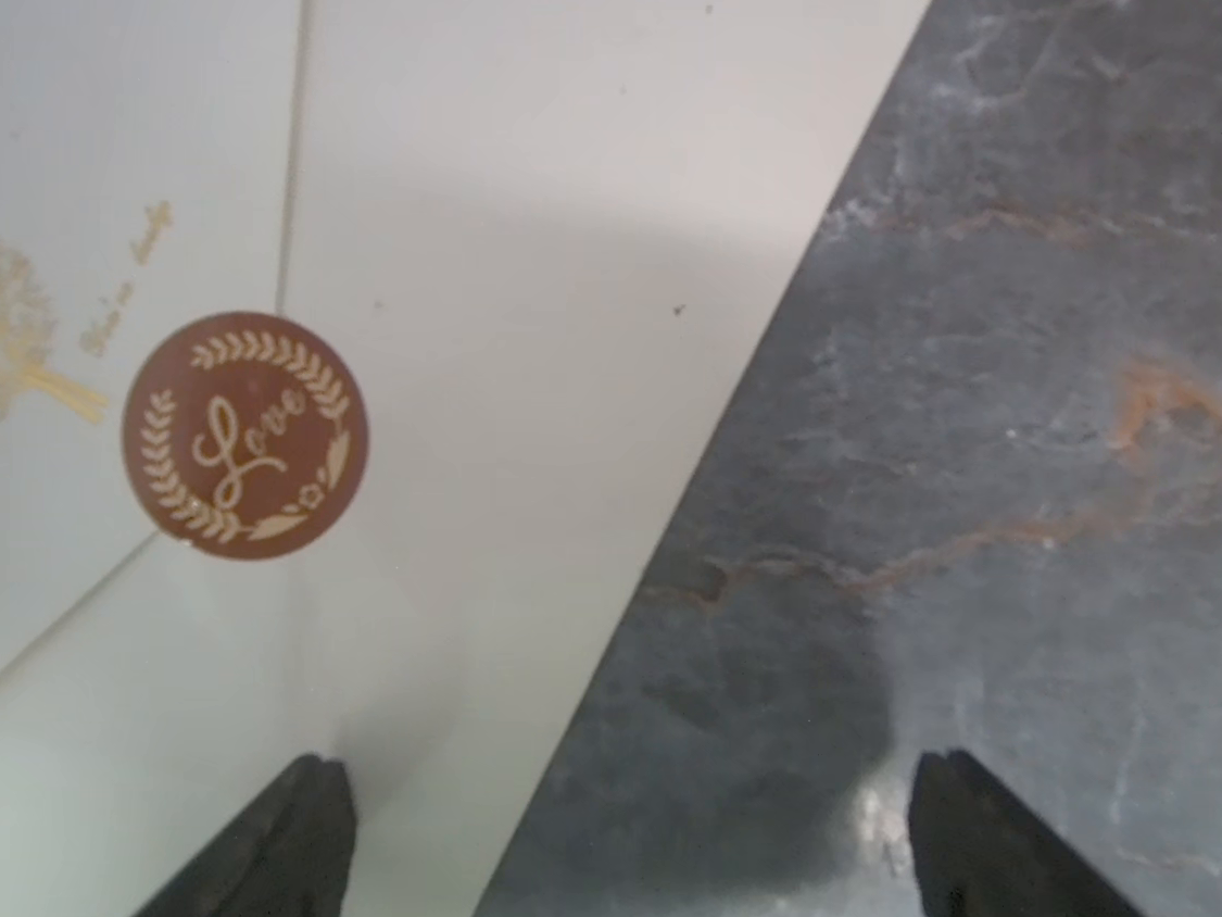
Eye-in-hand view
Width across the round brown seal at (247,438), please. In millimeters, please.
30 millimeters

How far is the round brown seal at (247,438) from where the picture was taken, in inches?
4 inches

